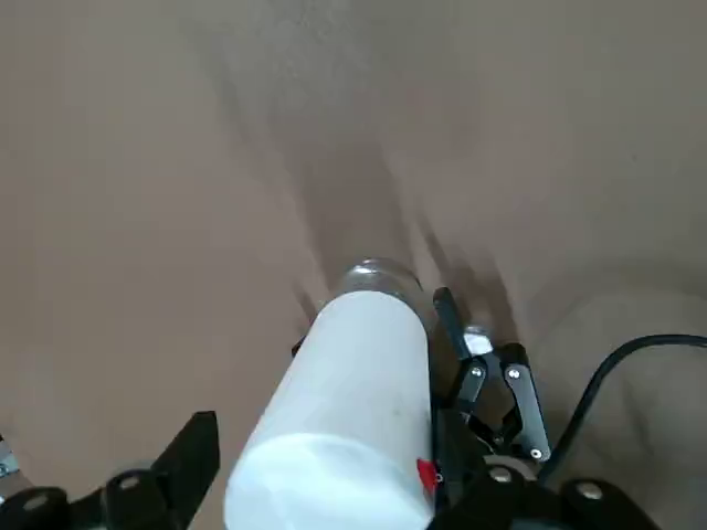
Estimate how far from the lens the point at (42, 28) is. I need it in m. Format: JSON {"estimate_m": 0.260}
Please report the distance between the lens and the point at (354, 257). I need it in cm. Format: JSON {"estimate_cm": 27.2}
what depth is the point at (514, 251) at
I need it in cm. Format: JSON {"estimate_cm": 25.8}
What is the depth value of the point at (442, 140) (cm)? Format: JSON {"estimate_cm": 24.6}
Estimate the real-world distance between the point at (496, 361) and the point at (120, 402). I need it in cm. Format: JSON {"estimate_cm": 28.1}
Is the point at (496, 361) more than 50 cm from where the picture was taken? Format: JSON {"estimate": false}
